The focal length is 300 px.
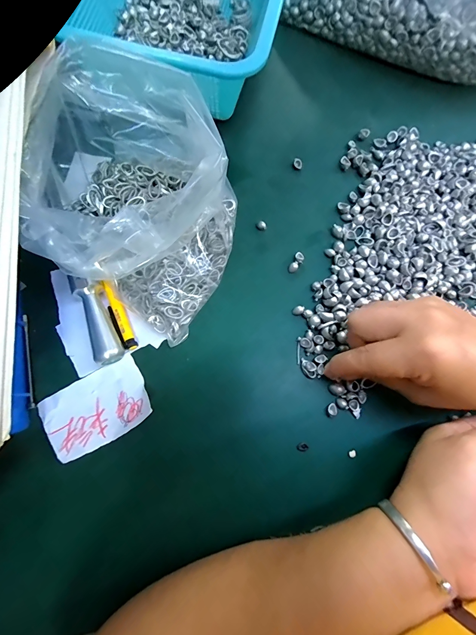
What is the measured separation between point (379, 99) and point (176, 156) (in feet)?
0.868

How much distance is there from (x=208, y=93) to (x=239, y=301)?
0.661 feet

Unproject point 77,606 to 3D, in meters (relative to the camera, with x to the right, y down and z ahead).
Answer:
(-0.110, 0.199, 0.209)

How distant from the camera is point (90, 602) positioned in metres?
0.210

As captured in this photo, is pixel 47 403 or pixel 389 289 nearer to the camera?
pixel 47 403

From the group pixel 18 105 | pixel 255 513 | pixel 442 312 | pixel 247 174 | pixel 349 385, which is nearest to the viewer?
pixel 18 105

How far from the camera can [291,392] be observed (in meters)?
0.252

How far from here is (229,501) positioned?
0.733ft

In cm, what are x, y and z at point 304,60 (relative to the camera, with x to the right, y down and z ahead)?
(7.8, -30.0, 35.6)

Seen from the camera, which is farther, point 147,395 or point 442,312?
point 147,395

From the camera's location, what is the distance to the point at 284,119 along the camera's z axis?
0.329 metres

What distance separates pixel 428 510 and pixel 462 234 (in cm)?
24.8

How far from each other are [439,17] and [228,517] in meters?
0.478

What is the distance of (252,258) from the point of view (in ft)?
0.904

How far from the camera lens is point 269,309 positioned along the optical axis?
0.873 ft

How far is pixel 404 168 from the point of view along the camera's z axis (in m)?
0.309

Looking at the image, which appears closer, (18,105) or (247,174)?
(18,105)

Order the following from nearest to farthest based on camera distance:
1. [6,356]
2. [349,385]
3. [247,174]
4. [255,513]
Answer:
[6,356]
[255,513]
[349,385]
[247,174]

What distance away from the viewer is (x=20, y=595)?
206 mm

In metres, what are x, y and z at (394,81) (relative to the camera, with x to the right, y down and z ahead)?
(0.180, -0.272, 0.352)

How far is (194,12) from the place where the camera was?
334mm

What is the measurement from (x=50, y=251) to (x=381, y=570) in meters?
0.268

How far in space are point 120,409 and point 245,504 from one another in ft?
0.382
